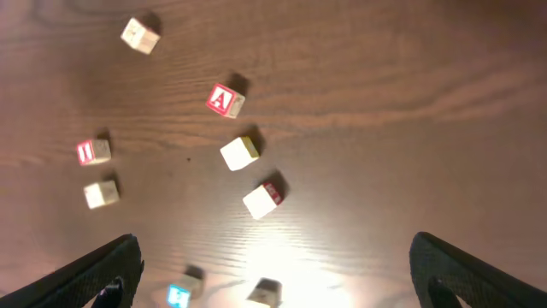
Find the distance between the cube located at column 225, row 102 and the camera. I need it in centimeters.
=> 32.7 centimeters
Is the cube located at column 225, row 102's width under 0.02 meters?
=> no
